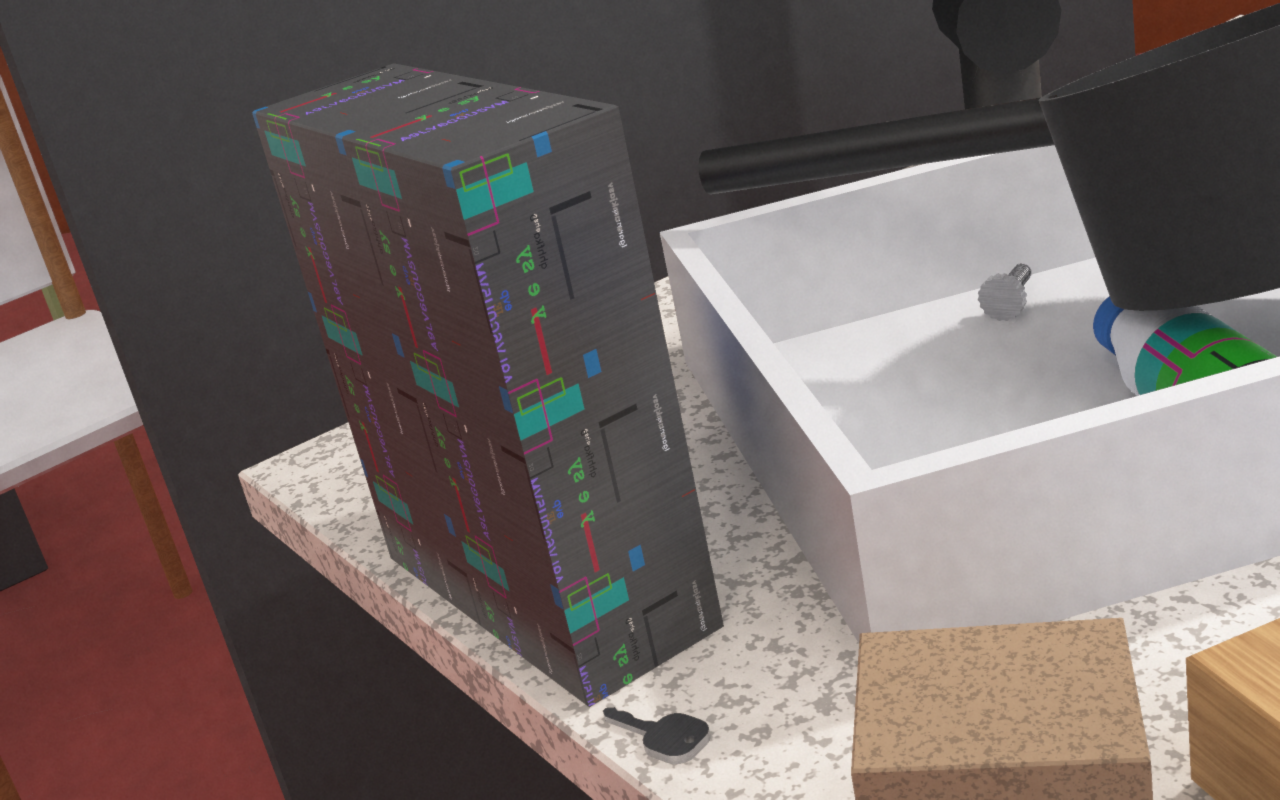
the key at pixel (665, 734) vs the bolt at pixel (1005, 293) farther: bolt
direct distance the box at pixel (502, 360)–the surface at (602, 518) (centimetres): 8
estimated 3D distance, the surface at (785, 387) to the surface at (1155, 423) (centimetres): 14
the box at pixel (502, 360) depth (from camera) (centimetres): 50
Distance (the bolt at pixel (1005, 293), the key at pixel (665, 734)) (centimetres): 34
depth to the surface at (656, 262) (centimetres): 107
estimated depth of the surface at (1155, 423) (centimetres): 53
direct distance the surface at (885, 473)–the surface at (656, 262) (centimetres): 56
